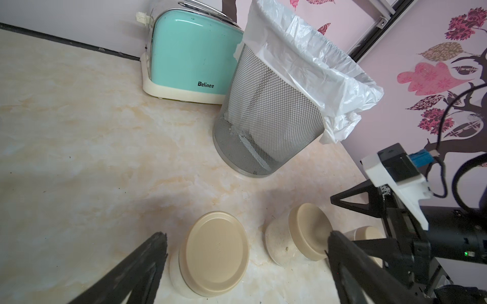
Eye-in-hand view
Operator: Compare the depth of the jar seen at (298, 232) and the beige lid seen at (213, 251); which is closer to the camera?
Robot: Closer: the beige lid
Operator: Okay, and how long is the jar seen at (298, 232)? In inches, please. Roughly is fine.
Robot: 5 inches, roughly.
